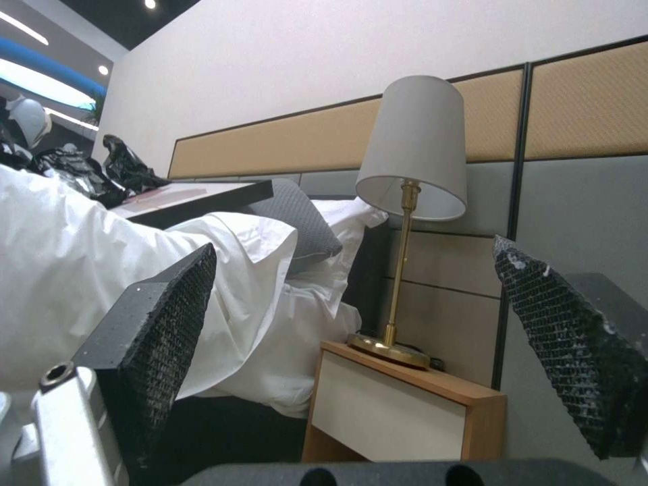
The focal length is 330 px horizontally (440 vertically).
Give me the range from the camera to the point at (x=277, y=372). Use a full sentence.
In this image, the depth of the point at (x=277, y=372) is roughly 787 millimetres.

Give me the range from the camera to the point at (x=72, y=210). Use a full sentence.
In this image, the depth of the point at (x=72, y=210) is roughly 474 millimetres.

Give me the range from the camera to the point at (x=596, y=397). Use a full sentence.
In this image, the depth of the point at (x=596, y=397) is roughly 78 millimetres.

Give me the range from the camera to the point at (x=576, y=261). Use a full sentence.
In this image, the depth of the point at (x=576, y=261) is roughly 734 millimetres.

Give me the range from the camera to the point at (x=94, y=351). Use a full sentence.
In this image, the depth of the point at (x=94, y=351) is roughly 76 millimetres.

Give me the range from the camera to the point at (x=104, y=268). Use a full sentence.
In this image, the depth of the point at (x=104, y=268) is roughly 477 millimetres.

